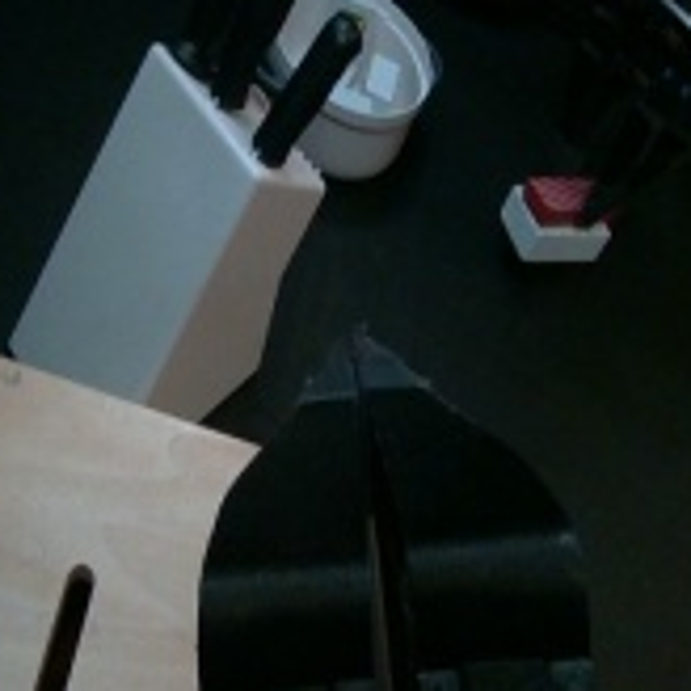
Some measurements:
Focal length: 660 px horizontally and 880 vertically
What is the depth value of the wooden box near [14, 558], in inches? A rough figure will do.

8 inches.

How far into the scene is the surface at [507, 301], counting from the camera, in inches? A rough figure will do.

18 inches.

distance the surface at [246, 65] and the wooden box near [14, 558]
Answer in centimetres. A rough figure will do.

16 centimetres.

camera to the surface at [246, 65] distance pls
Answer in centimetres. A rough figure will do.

27 centimetres.

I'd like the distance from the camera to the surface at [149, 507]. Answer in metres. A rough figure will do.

0.22 metres.

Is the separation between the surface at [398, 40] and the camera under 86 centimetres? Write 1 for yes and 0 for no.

1

